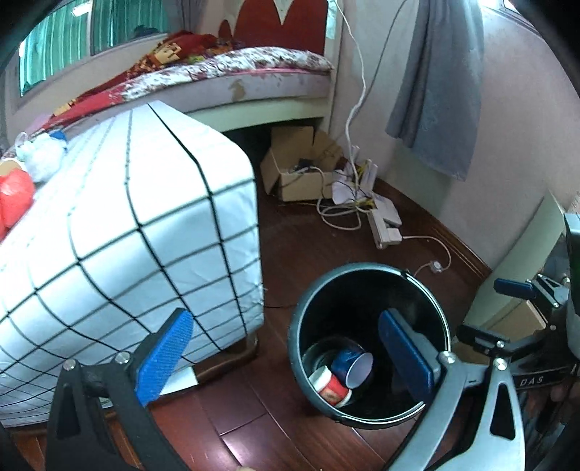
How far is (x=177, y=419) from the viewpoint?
0.334m

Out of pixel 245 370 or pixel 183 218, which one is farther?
pixel 245 370

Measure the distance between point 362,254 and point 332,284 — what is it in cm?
37.5

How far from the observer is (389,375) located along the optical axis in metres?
0.351

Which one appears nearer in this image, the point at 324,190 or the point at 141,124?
the point at 141,124

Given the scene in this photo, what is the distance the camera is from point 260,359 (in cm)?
45.2

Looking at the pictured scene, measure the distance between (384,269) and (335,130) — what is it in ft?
2.741

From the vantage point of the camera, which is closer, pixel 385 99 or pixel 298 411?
pixel 298 411

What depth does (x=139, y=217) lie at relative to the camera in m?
0.115

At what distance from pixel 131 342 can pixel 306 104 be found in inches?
37.35

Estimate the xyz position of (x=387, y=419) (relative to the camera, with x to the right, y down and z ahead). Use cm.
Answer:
(12.6, 20.7, 18.5)

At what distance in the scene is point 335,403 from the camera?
33.1cm

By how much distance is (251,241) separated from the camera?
178 mm

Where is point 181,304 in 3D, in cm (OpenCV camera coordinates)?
(-9.0, 5.0, 17.6)

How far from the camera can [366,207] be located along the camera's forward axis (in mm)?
777

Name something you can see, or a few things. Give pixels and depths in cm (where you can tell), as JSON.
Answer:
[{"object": "bed", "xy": [254, 73], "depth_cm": 57.0}, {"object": "checked cloth", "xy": [145, 232], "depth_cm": 11.6}, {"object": "open cardboard box", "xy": [294, 170]}]

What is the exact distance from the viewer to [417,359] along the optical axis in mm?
69

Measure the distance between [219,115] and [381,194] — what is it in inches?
27.81
